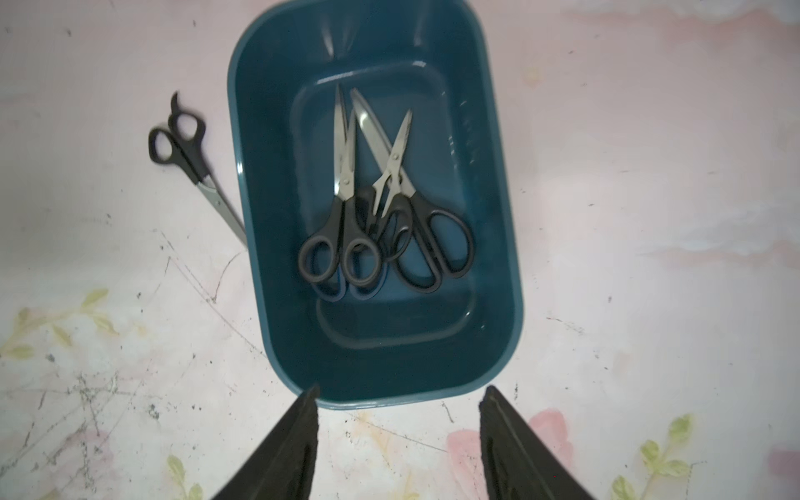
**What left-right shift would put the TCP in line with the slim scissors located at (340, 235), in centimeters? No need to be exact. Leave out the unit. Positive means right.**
-5

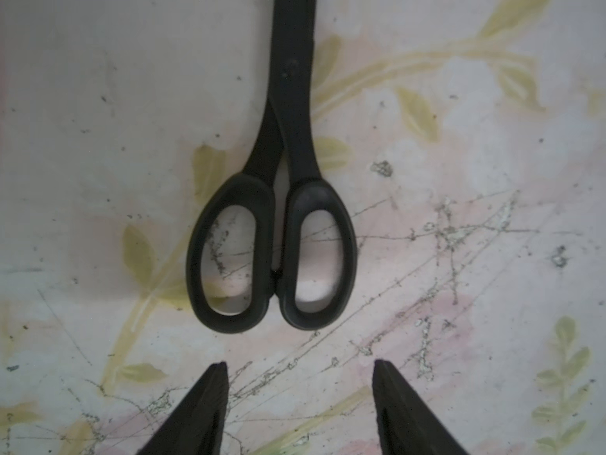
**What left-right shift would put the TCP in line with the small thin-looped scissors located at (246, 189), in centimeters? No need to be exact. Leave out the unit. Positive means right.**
-2

